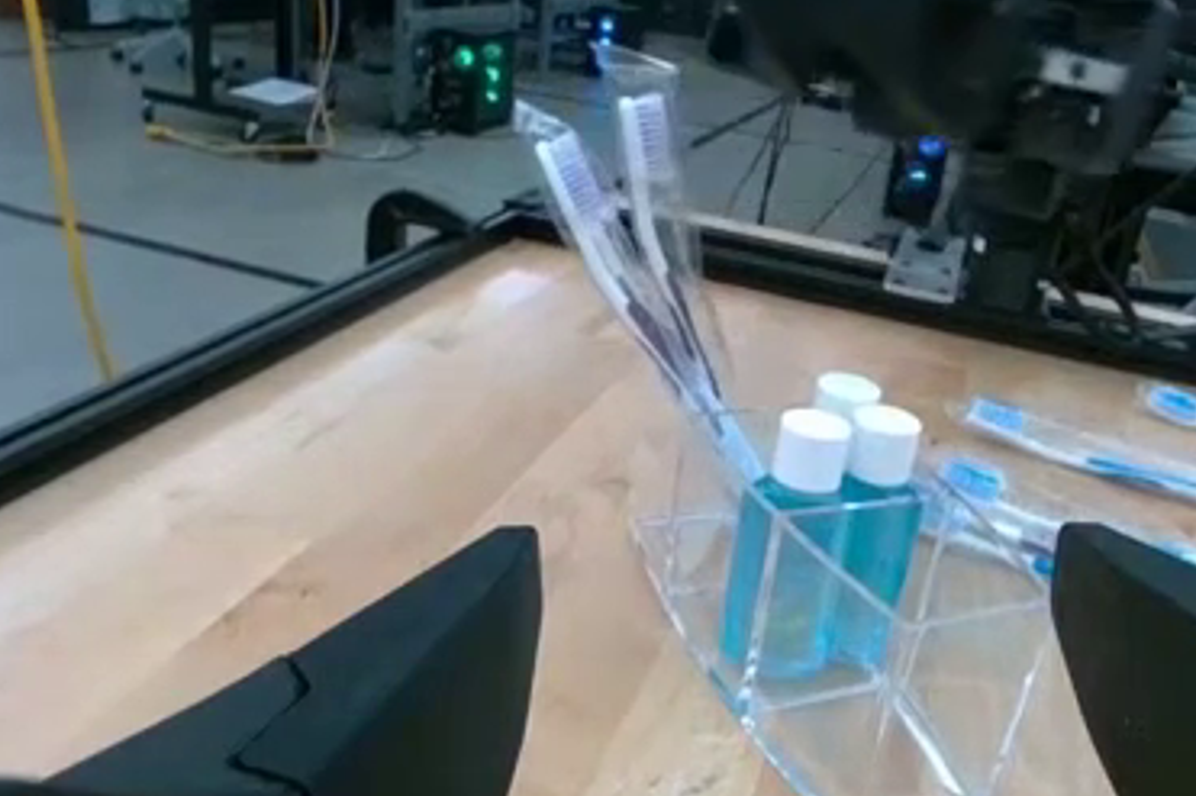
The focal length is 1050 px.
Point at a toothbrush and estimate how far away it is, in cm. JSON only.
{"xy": [1171, 401], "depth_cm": 62.0}
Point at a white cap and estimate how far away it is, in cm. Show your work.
Position in the image: (810, 449)
Opposite edges: (812, 410), (812, 491)
Size in the image = 491 - 410 = 81 px
Actual size ≈ 2.6 cm
Depth = focal length · actual size / size in the image = 1050 · 2.6 / 81 = 33.7 cm
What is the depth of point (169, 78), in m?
3.932
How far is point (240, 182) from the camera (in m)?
3.122
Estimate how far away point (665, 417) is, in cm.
52.8
